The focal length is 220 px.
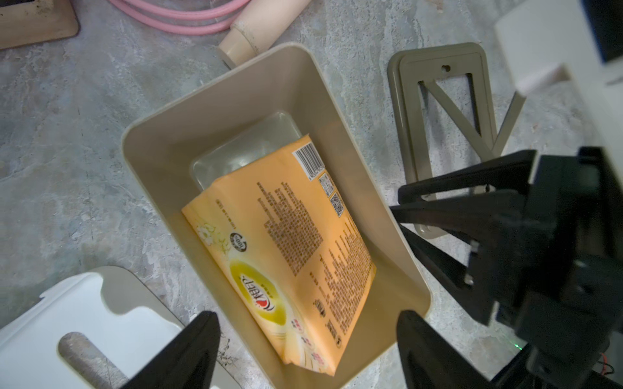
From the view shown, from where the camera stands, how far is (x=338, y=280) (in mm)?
153

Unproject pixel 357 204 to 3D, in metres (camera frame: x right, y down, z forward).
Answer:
(0.040, 0.005, 0.173)

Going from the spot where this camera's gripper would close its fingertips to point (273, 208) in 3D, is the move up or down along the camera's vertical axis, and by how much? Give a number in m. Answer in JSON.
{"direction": "up", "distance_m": 0.044}

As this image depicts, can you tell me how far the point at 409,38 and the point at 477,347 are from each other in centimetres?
34.9

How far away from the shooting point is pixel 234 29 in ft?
0.580

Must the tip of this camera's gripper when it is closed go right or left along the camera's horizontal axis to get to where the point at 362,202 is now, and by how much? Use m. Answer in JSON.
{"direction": "right", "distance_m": 0.042}

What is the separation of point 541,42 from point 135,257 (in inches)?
10.97

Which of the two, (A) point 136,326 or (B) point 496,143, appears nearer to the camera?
(A) point 136,326

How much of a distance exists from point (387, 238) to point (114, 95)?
0.816 ft

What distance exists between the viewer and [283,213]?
141mm

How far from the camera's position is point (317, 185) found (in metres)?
0.163

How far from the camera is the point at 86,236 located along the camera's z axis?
0.184m

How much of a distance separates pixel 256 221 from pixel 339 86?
0.541ft

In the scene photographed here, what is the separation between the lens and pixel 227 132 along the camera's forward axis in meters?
0.187

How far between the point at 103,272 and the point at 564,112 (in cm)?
54.2

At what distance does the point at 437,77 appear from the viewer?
0.241m

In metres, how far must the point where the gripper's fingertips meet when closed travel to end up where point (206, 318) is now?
0.041

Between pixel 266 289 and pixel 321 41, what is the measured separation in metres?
0.221

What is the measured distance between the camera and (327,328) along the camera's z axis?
136mm

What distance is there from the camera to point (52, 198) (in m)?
0.178

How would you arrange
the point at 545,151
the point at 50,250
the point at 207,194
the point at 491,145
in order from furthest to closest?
the point at 545,151 → the point at 491,145 → the point at 50,250 → the point at 207,194

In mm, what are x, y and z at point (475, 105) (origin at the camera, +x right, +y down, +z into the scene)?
(196, -102, 254)

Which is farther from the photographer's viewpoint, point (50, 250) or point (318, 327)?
point (50, 250)

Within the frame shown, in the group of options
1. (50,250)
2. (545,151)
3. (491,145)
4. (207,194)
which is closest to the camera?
(207,194)

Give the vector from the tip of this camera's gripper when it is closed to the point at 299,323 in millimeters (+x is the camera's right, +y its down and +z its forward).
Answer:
(-4, 20, 36)

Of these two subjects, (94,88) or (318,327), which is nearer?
(318,327)

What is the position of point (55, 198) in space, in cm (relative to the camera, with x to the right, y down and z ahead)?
(-20.6, 0.0, 17.9)
